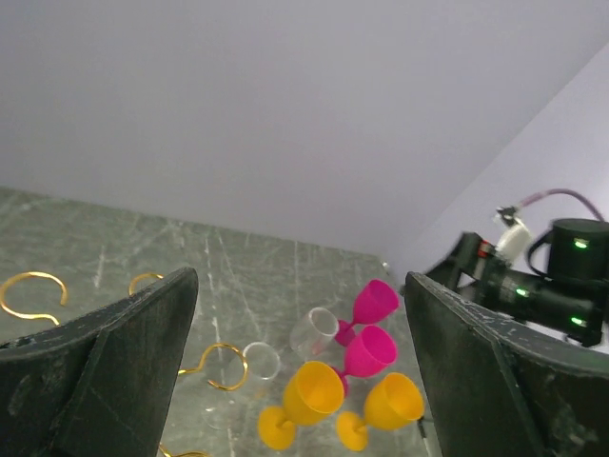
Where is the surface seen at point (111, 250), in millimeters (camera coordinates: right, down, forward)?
(-391, 41, 754)

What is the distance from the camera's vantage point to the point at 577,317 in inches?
15.21

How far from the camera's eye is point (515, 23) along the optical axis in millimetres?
733

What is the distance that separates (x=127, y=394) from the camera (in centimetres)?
9.7

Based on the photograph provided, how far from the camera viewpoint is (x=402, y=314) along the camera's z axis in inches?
43.12

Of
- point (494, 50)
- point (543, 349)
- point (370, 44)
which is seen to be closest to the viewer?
point (543, 349)

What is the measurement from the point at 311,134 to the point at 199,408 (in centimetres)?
58.3

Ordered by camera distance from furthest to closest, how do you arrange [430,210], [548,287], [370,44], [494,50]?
[430,210] > [494,50] > [370,44] > [548,287]

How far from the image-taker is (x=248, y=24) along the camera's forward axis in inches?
24.73

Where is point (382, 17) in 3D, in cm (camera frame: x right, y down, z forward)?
(14.2, -38.6, 66.9)

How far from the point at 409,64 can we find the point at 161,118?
0.505m

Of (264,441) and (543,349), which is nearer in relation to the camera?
(543,349)

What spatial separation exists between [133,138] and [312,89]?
36.8 centimetres

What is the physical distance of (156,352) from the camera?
0.376ft

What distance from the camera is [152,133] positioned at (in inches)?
28.94

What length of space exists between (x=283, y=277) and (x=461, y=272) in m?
0.562

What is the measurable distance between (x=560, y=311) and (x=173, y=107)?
689 mm

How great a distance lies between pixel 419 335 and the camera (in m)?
0.132

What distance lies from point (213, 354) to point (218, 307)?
11.1 centimetres

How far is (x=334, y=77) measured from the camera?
2.411 feet

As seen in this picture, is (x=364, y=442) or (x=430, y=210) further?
(x=430, y=210)

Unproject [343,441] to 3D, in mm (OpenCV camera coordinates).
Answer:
(78, 404, 710)

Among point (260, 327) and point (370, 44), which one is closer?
point (370, 44)
